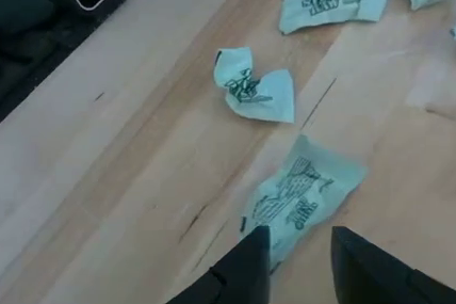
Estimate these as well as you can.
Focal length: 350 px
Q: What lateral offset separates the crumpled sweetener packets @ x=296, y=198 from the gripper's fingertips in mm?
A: left by 2 mm
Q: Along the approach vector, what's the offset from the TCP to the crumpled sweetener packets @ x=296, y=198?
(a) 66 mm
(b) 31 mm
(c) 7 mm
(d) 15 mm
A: b
